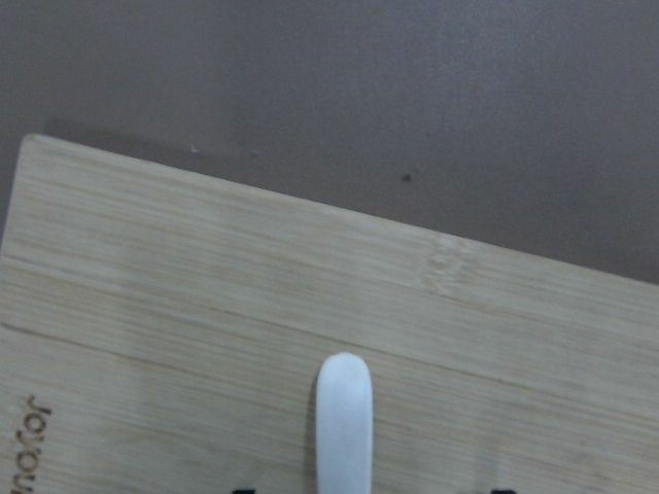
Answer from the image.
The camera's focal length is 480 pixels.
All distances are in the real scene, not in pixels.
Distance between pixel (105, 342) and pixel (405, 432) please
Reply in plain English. The distance from pixel (105, 342) to pixel (405, 432) is 102 mm.
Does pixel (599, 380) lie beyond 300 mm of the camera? No
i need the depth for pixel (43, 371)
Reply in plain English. From where the picture was taken, pixel (43, 371) is about 155 mm away.
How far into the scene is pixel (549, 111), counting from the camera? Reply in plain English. The depth at pixel (549, 111) is 164 mm.
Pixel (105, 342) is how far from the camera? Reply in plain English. Pixel (105, 342) has a depth from the camera of 155 mm.
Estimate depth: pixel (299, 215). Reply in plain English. Looking through the camera, pixel (299, 215) is about 153 mm away.
